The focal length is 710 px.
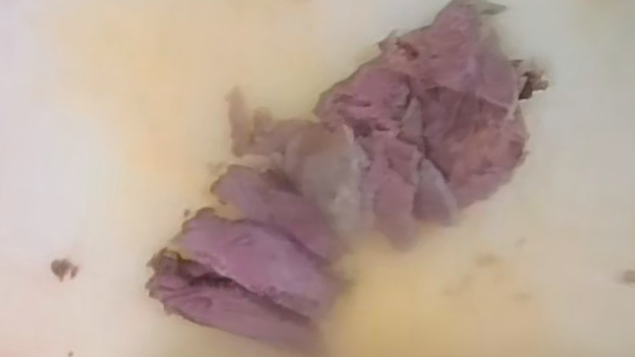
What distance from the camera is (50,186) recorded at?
23.6 cm

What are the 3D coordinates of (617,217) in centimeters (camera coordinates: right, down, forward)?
(9.1, 1.2, 21.8)

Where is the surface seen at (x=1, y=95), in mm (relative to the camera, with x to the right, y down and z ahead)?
(-105, -27, 236)

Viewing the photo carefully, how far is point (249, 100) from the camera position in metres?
0.225

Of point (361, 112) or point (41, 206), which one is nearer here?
point (361, 112)

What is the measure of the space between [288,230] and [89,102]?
0.078m

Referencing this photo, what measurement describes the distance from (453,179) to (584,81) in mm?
49

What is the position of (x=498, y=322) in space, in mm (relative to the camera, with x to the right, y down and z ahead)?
(57, 46, 227)

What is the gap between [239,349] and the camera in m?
0.229

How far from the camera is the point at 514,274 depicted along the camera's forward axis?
0.226 metres

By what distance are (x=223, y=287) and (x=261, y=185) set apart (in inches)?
1.32

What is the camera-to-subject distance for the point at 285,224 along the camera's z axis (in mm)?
223

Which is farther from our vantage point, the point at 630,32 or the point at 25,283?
the point at 25,283

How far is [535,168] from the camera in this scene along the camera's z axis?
22.0cm

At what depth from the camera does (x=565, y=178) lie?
0.219 metres

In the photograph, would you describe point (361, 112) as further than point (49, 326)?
No

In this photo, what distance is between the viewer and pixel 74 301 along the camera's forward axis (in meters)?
0.237

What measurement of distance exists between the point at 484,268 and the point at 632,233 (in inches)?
1.79

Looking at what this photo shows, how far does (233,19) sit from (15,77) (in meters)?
0.076

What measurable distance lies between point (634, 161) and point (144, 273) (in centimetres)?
15.6

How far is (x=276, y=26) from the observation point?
0.727 feet
